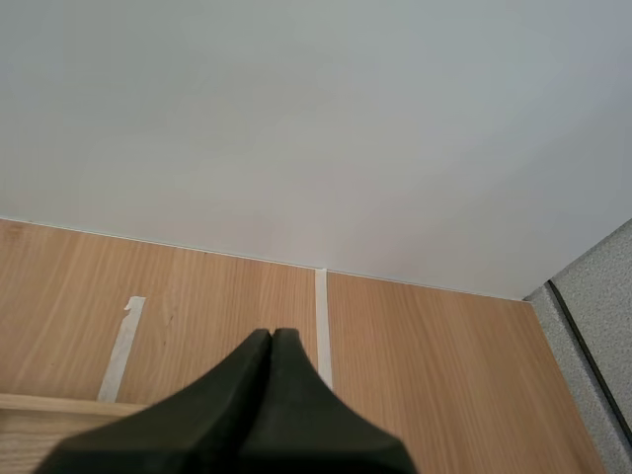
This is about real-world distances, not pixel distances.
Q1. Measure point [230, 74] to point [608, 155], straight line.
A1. Straight line: 295mm.

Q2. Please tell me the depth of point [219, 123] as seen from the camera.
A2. Estimated at 267mm.

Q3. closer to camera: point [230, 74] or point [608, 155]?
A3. Point [230, 74] is nearer.

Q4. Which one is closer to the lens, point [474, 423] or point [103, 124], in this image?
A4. That would be point [103, 124].

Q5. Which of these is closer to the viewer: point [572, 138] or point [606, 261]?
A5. Point [572, 138] is closer.

